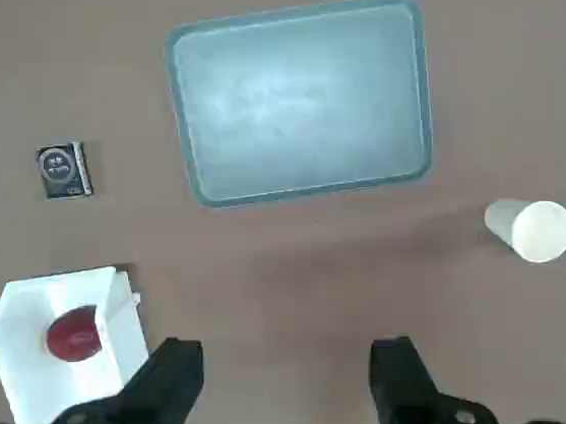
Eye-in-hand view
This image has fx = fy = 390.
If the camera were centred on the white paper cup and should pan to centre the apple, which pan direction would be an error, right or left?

Right.

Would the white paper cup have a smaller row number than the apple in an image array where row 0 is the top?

Yes.

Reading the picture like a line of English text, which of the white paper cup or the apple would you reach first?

The apple.

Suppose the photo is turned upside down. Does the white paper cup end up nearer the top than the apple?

No.

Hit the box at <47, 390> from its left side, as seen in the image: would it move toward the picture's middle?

Yes.

